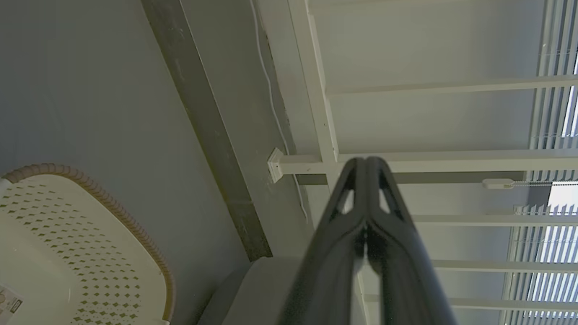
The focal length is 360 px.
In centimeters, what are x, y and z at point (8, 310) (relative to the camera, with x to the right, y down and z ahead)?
(-32.7, 17.3, 46.4)

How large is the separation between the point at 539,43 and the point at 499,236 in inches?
24.14

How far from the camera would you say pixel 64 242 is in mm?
495

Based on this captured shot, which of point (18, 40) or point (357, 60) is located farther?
point (357, 60)

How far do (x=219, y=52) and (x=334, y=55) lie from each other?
0.386 meters

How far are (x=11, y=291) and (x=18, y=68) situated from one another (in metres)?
0.269

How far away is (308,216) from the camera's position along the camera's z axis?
1267 millimetres

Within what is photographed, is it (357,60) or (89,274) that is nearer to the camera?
(89,274)

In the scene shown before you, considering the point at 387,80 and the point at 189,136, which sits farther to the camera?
the point at 387,80

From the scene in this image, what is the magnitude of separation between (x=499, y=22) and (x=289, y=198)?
0.773 m

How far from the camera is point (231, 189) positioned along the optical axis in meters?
0.876

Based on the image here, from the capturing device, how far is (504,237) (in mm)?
1041

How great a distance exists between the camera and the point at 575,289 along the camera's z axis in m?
1.000

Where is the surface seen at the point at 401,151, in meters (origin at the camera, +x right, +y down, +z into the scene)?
(0.374, -0.037, 1.124)

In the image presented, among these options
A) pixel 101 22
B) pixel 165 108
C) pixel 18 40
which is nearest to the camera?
pixel 18 40

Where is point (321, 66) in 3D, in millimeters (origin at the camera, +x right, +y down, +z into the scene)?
(76, -221, 800)

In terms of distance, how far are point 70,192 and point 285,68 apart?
75.7 cm

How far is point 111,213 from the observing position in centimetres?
44.4

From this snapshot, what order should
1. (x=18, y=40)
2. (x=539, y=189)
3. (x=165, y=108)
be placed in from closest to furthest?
(x=18, y=40) < (x=165, y=108) < (x=539, y=189)

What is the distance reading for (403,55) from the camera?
0.950 meters

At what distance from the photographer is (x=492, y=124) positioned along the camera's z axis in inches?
38.23

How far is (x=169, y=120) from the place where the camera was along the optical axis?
2.394ft

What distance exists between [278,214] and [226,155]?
11.20 inches
